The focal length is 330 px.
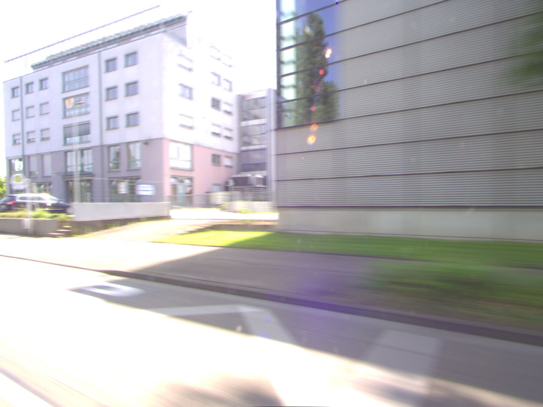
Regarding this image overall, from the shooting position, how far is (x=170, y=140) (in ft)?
109

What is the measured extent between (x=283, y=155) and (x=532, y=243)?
30.6 ft

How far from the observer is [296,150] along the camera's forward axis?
1426 cm

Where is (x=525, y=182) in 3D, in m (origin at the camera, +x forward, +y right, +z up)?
(9.72, 7.70, 0.60)

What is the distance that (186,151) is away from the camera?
35.2 metres

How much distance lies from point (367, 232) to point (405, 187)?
2128 millimetres

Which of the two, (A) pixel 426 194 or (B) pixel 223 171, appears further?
(B) pixel 223 171

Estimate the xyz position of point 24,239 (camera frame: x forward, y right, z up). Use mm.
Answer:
(16091, -11459, -1622)

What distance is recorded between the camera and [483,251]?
843 centimetres

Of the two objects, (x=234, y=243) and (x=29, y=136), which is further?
(x=29, y=136)

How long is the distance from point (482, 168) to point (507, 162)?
68 cm

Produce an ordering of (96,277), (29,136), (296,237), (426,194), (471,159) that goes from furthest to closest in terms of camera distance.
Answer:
(29,136), (296,237), (426,194), (471,159), (96,277)

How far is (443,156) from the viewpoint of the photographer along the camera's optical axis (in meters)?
11.0

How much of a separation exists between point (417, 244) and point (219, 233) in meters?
8.50

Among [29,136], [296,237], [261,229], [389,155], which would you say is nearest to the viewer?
[389,155]

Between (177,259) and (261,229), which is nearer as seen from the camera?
(177,259)

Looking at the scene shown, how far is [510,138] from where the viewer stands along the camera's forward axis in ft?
32.5

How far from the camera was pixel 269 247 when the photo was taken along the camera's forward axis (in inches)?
418

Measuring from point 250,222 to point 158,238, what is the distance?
4.95 m

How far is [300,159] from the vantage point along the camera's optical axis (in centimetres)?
1410

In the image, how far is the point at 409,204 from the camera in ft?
38.0

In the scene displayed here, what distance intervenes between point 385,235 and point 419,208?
1.55 m

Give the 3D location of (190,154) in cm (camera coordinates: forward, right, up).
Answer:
(3626, -860, 508)
